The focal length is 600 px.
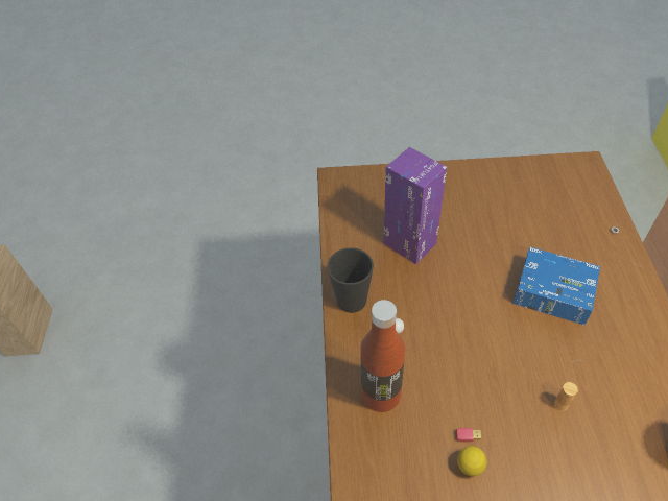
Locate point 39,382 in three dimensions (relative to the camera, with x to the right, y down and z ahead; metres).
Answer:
(-0.862, 0.387, 1.809)

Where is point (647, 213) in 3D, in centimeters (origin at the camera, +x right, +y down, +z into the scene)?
(112.6, -13.3, 210.4)

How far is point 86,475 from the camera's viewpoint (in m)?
1.629

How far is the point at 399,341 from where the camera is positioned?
0.778 meters

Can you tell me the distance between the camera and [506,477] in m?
0.821

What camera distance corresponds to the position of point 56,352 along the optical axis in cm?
187.0

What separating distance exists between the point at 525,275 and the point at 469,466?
33.5cm

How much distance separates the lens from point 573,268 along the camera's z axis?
981 millimetres

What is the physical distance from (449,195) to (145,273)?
1240mm

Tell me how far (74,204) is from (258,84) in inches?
36.76

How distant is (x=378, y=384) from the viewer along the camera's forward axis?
2.691 ft

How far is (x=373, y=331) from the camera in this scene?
75.4 cm

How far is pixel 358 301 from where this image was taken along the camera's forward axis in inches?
38.22

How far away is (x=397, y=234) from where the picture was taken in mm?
1039

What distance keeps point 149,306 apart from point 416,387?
4.160 ft

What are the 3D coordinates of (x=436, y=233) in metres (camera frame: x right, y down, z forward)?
(0.182, -0.030, 1.056)
